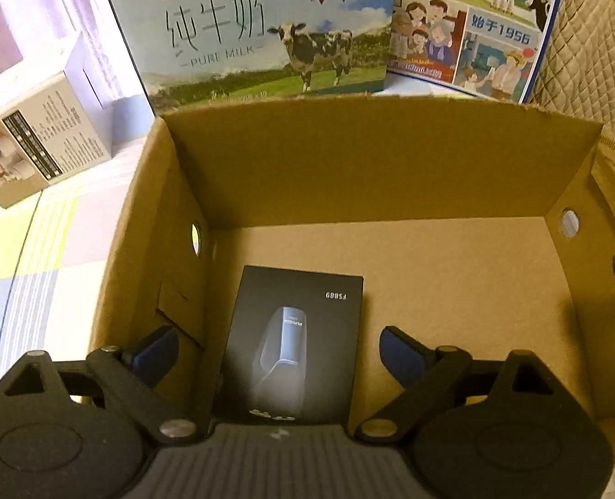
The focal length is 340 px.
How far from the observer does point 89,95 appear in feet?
0.99

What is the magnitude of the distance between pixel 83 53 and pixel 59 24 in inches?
40.07

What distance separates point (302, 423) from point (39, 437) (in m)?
0.15

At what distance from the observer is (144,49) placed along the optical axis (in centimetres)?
25.1

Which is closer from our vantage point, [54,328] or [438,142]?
[438,142]

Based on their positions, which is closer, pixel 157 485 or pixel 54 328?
pixel 157 485

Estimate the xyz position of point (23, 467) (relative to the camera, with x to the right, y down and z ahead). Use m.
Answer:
(-0.048, 0.038, 0.034)

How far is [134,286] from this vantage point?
143 millimetres

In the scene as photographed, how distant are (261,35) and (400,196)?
203mm

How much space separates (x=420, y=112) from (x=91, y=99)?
35.1 cm

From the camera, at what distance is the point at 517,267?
0.26 metres

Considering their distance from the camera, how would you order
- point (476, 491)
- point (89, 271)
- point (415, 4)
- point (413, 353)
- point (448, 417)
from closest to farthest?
1. point (476, 491)
2. point (448, 417)
3. point (413, 353)
4. point (89, 271)
5. point (415, 4)

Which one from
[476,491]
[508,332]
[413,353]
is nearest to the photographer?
[476,491]

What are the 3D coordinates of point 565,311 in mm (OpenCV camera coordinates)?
(234, 56, 241)

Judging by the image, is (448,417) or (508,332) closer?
(448,417)

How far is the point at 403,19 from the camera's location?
1.112 ft

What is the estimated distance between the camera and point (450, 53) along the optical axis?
1.154ft

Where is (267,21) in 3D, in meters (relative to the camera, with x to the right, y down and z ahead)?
(-0.033, -0.216, 0.271)

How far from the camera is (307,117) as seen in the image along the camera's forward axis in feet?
0.63

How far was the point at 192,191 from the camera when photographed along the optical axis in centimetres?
24.1

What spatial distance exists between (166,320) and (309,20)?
29.7cm

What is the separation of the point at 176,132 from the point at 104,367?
0.16 metres

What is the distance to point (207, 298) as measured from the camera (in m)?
0.25
